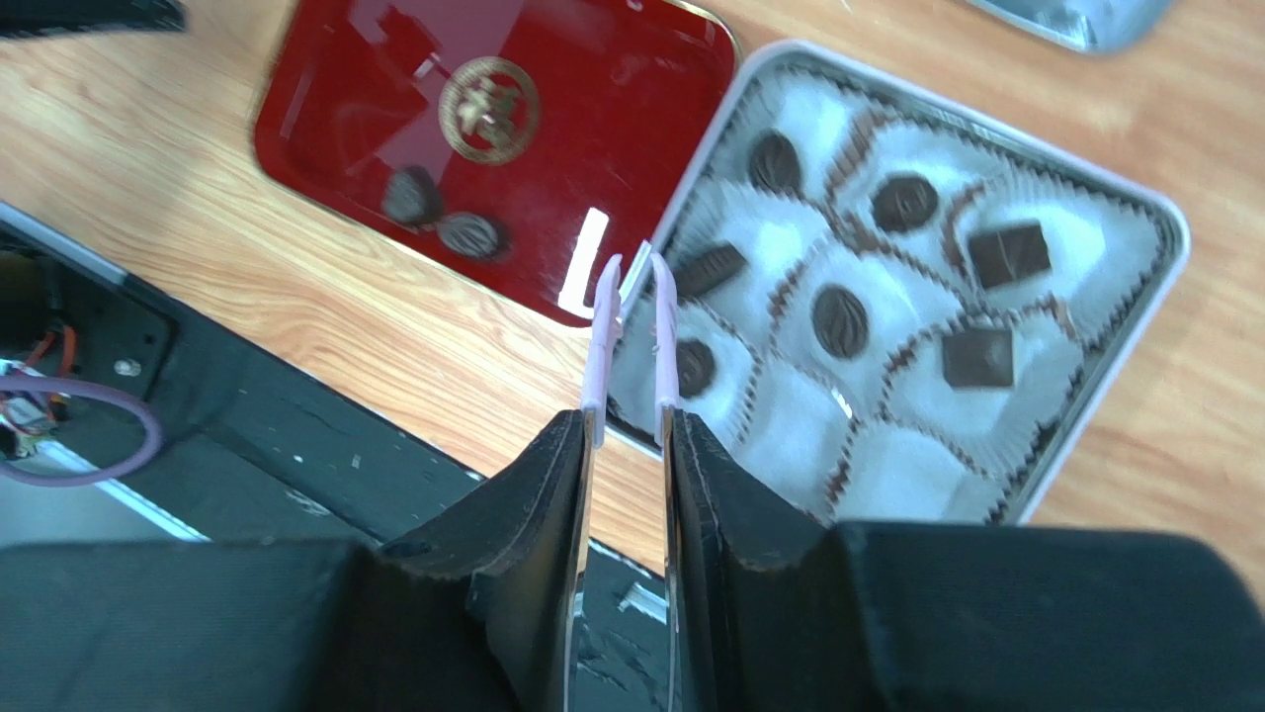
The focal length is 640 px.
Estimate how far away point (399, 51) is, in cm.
34.8
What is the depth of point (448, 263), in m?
0.34
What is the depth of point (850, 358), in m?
0.29
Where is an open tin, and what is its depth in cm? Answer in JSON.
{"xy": [1173, 223], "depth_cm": 23.7}
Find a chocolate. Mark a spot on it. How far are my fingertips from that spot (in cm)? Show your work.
Where the fingertips would meet: at (621, 427), depth ≈ 14.9 cm
Chocolate: at (841, 319), depth ≈ 29.0 cm
Ahead = object depth − fingertip depth = 29.0 − 14.9 = 14.1 cm
Right of the fingertips ≈ 10.0 cm
Down from the fingertips ≈ -3.3 cm
Straight-line distance = √(ahead² + right² + down²) = √(14.1² + 10.0² + (-3.3)²) = 17.6 cm
